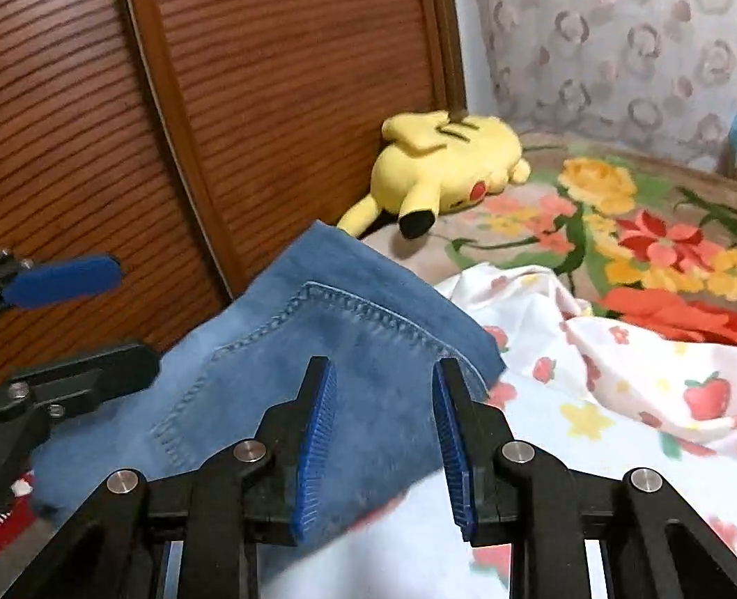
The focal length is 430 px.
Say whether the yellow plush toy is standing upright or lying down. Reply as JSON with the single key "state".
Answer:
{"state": "lying down"}
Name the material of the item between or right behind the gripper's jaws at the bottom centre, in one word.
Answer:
Denim
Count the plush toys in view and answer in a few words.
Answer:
One plush toy
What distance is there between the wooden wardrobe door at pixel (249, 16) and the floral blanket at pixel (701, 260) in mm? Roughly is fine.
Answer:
Best guess: 845 mm.
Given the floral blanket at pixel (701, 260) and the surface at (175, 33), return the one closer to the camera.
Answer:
The surface at (175, 33) is in front.
